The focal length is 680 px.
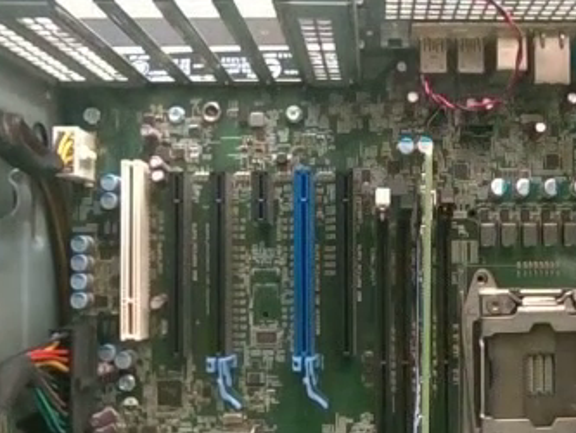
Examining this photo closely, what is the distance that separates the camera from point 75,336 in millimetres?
328

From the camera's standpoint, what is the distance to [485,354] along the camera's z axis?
32.0cm

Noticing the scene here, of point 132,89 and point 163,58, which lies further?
point 132,89

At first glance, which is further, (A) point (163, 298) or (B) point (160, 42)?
(A) point (163, 298)

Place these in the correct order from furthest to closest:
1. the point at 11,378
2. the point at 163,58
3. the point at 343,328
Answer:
the point at 343,328 > the point at 163,58 > the point at 11,378

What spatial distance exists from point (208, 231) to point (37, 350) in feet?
0.305

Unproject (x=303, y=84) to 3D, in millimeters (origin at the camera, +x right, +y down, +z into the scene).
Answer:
(9, -65, 343)

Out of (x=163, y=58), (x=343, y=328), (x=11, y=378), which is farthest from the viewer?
(x=343, y=328)

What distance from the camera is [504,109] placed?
13.08 inches

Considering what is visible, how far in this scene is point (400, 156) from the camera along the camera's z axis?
0.337m

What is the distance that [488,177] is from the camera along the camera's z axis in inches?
13.03

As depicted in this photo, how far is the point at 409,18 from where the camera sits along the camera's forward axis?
30.4 cm

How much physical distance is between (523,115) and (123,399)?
24.3cm

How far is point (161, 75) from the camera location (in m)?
0.338

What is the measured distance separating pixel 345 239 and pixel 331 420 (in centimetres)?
8.9

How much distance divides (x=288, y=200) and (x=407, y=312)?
81 mm

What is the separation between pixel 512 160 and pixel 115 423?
0.771 feet

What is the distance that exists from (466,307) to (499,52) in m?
0.122

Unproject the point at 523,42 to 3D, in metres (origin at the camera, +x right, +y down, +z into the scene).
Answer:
(0.108, -0.081, 0.306)

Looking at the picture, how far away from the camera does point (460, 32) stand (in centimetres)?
31.3

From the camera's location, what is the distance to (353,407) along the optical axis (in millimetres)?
330

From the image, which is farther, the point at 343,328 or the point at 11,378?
the point at 343,328

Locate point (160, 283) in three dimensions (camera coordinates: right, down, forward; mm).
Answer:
(-61, 33, 345)
